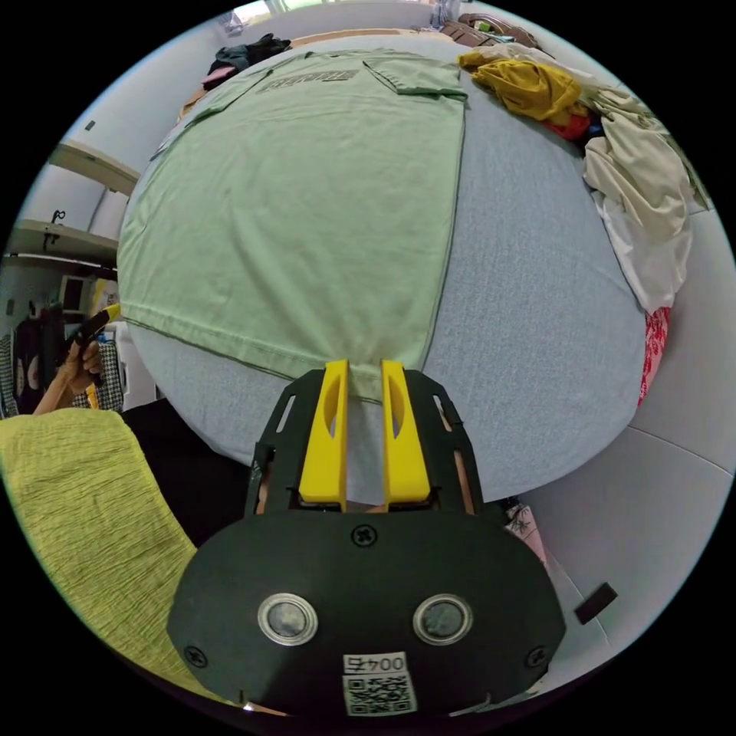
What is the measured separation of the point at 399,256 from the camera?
213 mm

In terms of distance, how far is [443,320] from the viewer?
22.0cm

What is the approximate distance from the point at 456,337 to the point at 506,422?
0.124 meters

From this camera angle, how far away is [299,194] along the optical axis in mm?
209

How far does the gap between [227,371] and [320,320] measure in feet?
0.467

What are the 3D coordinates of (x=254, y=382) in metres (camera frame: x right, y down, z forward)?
(-0.142, 0.012, 0.240)

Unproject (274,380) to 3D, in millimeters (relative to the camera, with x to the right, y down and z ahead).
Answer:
(-112, 8, 238)

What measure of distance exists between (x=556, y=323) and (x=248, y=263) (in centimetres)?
40.3

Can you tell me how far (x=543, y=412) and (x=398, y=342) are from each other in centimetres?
21.7

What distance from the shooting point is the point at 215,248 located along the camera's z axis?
0.728ft

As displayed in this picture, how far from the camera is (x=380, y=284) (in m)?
0.217

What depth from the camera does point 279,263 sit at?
22.0 cm

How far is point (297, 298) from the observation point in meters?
0.224

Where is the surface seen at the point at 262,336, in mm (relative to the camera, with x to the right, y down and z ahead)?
(-126, -43, 231)

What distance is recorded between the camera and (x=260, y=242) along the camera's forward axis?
0.717 feet

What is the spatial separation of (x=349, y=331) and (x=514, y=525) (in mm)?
1161

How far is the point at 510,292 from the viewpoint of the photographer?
0.693 ft

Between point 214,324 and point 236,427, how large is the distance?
140 millimetres
